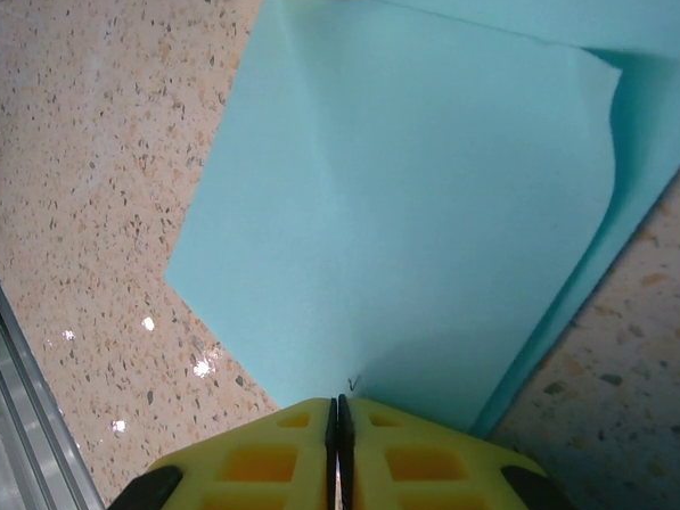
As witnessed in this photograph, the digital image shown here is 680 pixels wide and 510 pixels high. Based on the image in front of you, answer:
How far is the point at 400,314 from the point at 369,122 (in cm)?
3.9

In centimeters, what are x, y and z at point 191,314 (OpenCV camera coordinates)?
(-4.4, 1.8, 13.1)

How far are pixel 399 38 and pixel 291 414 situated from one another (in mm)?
73

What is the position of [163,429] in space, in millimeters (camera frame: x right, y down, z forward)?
(-57, 57, 143)

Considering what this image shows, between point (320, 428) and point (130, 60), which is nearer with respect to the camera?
point (320, 428)

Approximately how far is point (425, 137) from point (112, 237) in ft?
0.41

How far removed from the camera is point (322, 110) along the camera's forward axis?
0.317 feet

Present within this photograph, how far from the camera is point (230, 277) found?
0.386 feet

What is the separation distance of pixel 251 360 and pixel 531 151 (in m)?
0.08

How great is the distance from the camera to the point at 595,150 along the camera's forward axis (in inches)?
2.55

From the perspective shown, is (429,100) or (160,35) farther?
(160,35)

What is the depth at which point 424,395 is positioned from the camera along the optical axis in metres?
0.08

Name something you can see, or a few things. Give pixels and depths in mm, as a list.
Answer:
- rail (13, 434): 232 mm
- sheet (423, 205): 82 mm

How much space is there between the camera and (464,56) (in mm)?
76

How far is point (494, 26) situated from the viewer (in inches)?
2.88

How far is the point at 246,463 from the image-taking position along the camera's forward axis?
0.230 feet

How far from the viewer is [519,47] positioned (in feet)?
0.23

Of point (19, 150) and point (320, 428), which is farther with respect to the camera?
point (19, 150)
